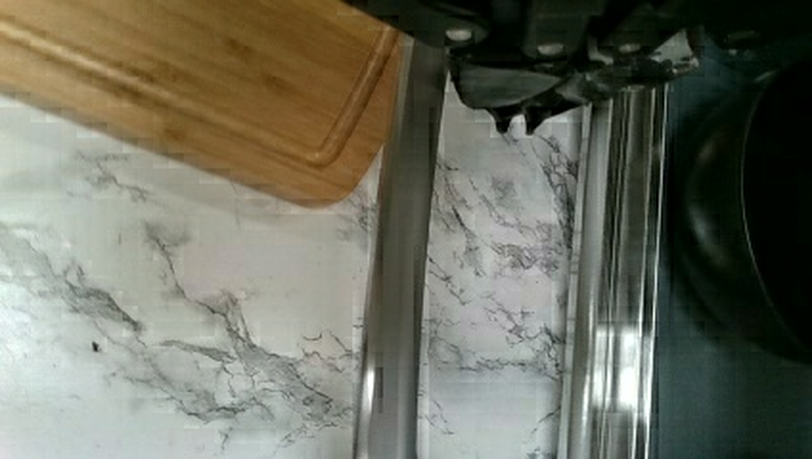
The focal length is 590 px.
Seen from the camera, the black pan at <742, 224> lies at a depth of 27 cm.
